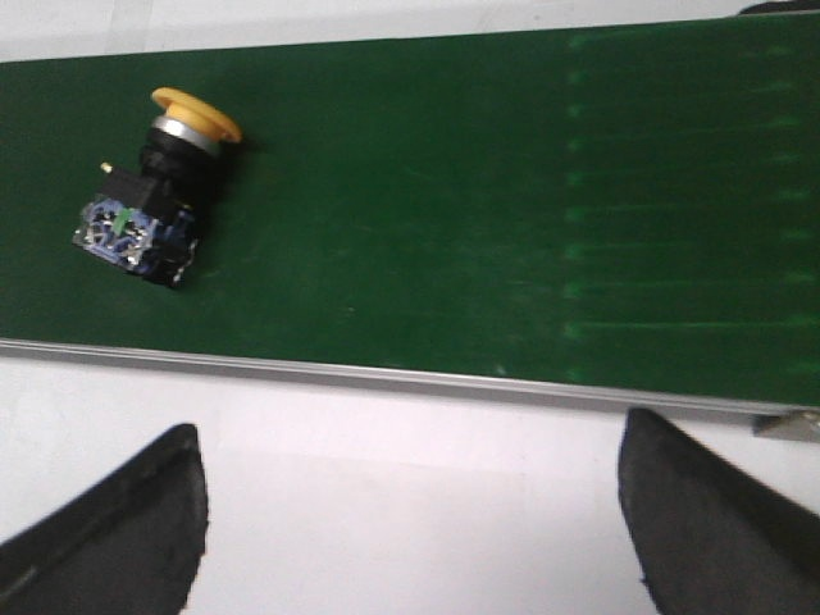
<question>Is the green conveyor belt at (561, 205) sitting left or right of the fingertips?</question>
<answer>From what I can see, right.</answer>
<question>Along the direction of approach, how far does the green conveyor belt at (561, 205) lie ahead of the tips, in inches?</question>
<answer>5.7in in the pointing direction.</answer>
